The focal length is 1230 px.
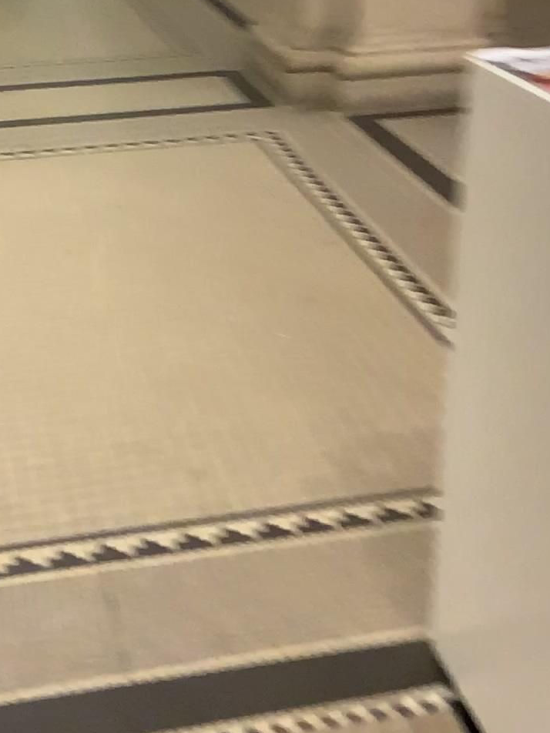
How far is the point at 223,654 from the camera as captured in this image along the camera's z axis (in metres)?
2.08

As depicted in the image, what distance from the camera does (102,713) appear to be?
1952 millimetres

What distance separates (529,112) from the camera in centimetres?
154

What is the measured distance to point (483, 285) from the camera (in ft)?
5.72

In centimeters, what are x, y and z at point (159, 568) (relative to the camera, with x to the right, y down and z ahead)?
(-21, 37, 228)

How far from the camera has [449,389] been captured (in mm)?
1905

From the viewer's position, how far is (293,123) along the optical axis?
16.1ft

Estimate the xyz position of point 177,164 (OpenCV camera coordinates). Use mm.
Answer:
(-355, -739, 4443)

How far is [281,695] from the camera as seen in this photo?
78.9 inches

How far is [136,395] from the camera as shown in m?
2.88

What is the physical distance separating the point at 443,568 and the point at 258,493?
0.56 meters

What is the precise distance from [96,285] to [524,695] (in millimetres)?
1981

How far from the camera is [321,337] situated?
3178 millimetres

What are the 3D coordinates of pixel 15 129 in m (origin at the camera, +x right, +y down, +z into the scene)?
(-1.04, -0.95, 4.82)
